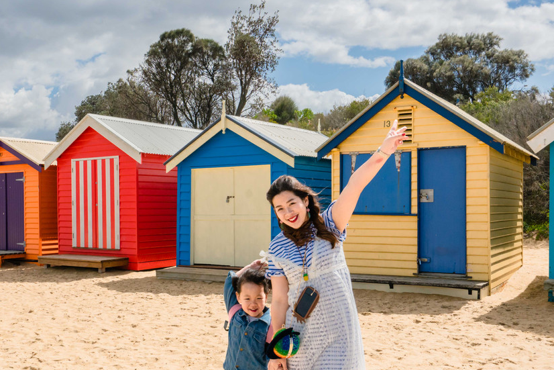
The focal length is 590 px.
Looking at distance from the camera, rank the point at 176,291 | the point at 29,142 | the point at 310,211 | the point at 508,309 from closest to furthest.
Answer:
1. the point at 310,211
2. the point at 508,309
3. the point at 176,291
4. the point at 29,142

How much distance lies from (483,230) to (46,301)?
24.2ft

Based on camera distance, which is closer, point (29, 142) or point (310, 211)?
point (310, 211)

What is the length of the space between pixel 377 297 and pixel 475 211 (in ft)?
7.26

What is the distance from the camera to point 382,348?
6.57 m

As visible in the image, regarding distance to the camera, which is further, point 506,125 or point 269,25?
point 269,25

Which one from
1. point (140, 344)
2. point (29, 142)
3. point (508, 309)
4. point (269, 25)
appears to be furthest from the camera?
point (269, 25)

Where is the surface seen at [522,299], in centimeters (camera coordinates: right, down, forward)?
(392, 185, 967)

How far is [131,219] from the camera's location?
1369 centimetres

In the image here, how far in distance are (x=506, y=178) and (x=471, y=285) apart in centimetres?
289

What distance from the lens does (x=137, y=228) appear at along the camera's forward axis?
1355cm

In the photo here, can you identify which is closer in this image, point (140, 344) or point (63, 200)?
point (140, 344)

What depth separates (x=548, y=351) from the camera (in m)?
6.50

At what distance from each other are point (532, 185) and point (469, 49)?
2335 centimetres

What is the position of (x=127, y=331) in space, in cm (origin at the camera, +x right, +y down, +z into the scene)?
(-191, 186, 734)

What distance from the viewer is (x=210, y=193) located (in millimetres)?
12717

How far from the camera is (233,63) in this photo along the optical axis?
35.4 meters

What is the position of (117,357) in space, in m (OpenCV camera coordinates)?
(-1.70, 1.83, 6.11)

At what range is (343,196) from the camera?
2700 mm

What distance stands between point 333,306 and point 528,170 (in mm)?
20617

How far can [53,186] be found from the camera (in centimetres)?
1593

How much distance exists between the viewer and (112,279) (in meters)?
12.3

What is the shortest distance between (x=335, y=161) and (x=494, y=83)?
32512mm
